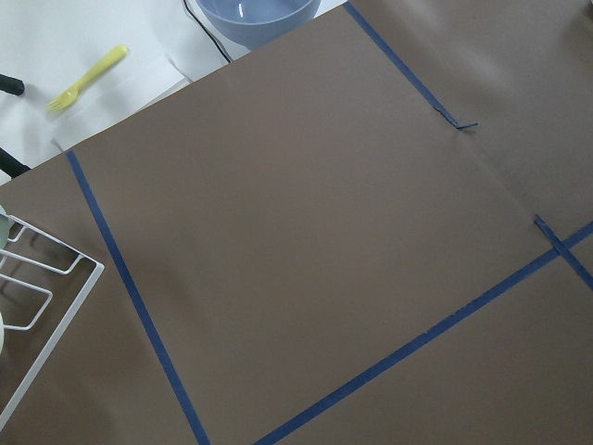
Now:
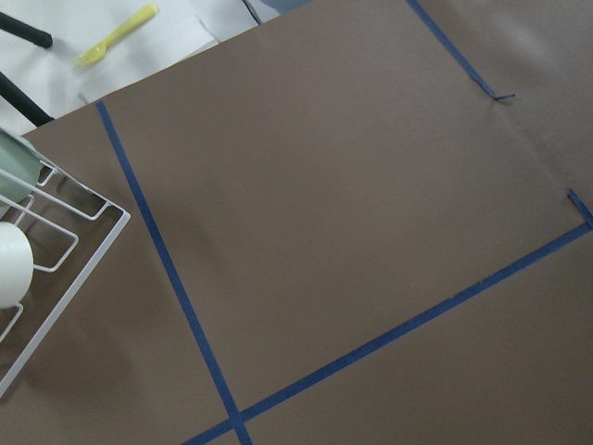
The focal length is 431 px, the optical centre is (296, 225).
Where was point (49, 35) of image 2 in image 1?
[21, 82]
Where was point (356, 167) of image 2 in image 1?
[326, 204]
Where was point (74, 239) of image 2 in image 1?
[48, 295]
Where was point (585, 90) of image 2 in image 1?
[546, 114]
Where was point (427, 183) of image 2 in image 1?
[396, 217]
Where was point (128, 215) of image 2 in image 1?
[101, 266]
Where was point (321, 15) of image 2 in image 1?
[285, 53]
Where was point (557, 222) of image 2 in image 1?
[526, 249]
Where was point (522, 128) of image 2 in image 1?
[486, 156]
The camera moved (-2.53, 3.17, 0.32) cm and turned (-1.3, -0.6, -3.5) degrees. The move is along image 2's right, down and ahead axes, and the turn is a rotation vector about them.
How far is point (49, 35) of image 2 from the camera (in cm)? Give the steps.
Same point in image 1: (21, 82)
Lens distortion: small
With the camera's turn undone = (21, 82) rotated by (1.3, 0.6, 3.5) degrees = (35, 56)
Shift in y = 56 - 35 = 21 px
Pixels from centre = 56 - 225 = -169 px
Depth = (focal length * move down - pixels from centre * move ahead) / shift = (431 * 3.17 - (-169) * 0.32) / 21 = (1366.27 - (-54.08)) / 21 = 1420.35 / 21 = 67.6 cm
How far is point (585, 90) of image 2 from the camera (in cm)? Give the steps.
Same point in image 1: (546, 114)
Lens distortion: small
With the camera's turn undone = (546, 114) rotated by (1.3, 0.6, 3.5) degrees = (560, 119)
Shift in y = 119 - 90 = 29 px
Pixels from centre = 119 - 225 = -106 px
Depth = (focal length * move down - pixels from centre * move ahead) / shift = (431 * 3.17 - (-106) * 0.32) / 29 = (1366.27 - (-33.92)) / 29 = 1400.19 / 29 = 48.3 cm
